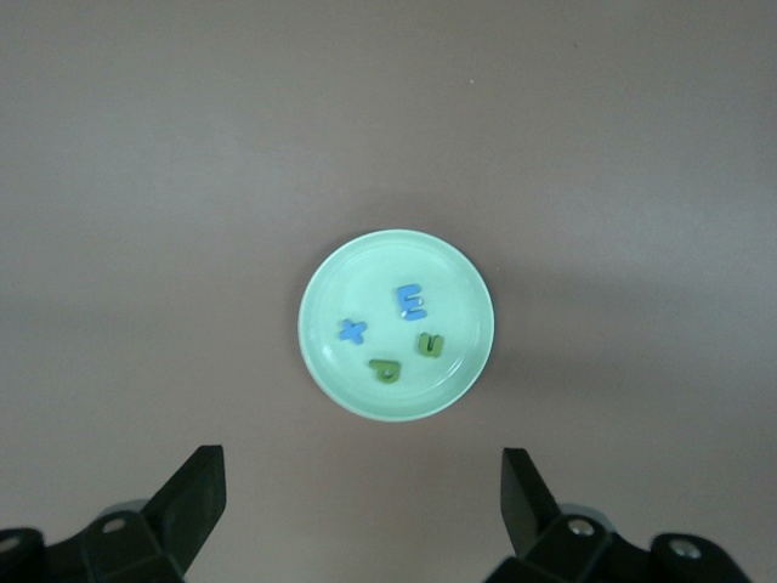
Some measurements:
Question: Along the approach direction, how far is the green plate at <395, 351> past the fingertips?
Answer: 13.6 in.

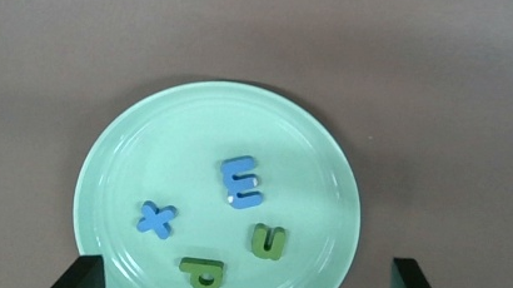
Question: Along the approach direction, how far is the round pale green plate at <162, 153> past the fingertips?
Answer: 7.4 in.

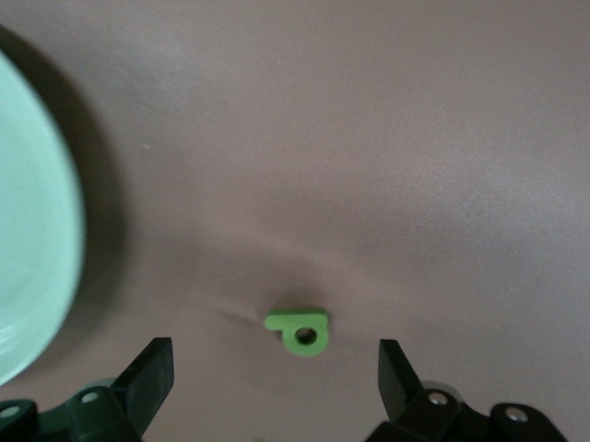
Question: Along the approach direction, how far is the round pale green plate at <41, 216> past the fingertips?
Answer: 0.7 in.

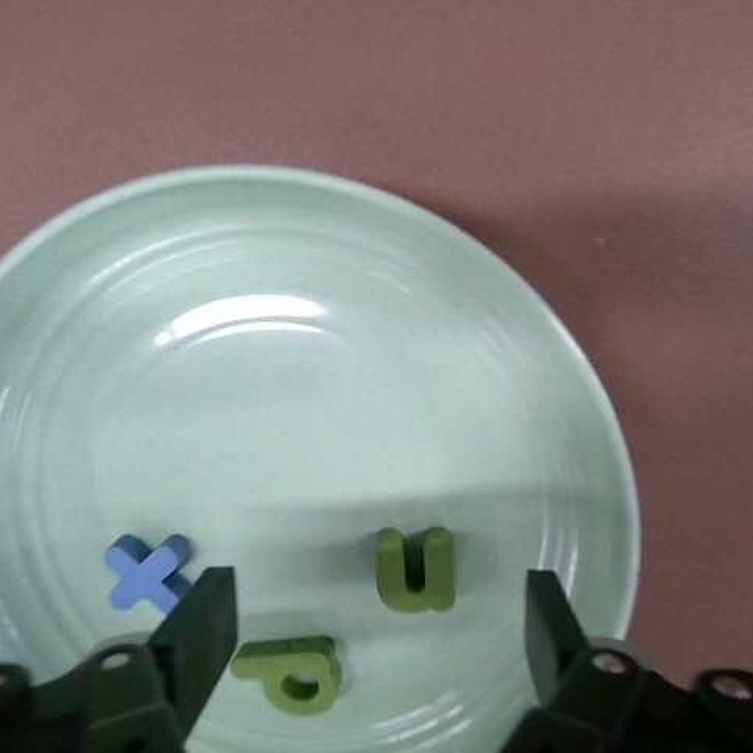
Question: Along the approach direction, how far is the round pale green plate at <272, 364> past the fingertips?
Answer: 0.7 in.

